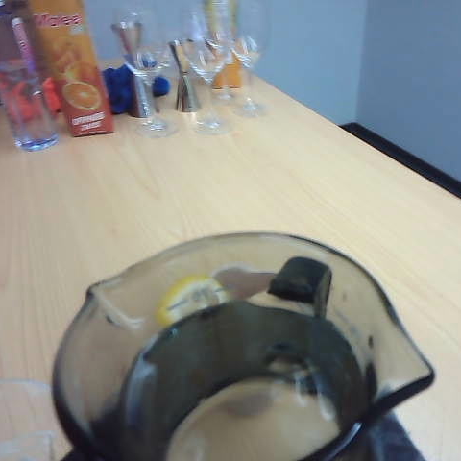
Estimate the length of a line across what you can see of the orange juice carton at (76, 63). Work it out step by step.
Real size ~ 7.1 cm
Edges: (50, 71), (95, 59)
Size in pixels = sqrt((95 - 50)**2 + (71 - 59)**2) = 47 px
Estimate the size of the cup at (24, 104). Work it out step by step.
Real size ~ 14.7 cm
Edges: (8, 59), (40, 149)
Size in pixels = sqrt((40 - 8)**2 + (149 - 59)**2) = 96 px
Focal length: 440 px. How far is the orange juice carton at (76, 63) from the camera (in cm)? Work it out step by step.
Distance from the camera = focal length * real size / size in pixels = 440 * 7.1 / 47 = 66.5 cm
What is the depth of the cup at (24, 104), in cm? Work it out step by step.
Distance from the camera = focal length * real size / size in pixels = 440 * 14.7 / 96 = 67.4 cm
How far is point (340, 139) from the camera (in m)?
0.79
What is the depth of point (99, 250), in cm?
52.6
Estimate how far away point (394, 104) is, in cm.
223.9
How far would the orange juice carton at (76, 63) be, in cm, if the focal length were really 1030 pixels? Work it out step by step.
Distance from the camera = focal length * real size / size in pixels = 1030 * 7.1 / 47 = 155.6 cm
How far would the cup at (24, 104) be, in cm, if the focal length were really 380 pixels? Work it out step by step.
Distance from the camera = focal length * real size / size in pixels = 380 * 14.7 / 96 = 58.2 cm
